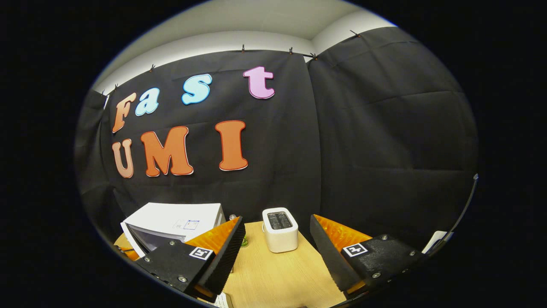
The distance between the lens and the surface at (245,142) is 0.755 m.
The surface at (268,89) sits 0.763 m from the camera.
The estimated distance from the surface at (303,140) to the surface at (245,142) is 0.352 m.
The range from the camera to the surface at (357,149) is 0.648 m.
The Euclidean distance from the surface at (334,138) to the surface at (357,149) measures 0.190 m.
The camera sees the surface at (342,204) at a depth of 0.741 m.
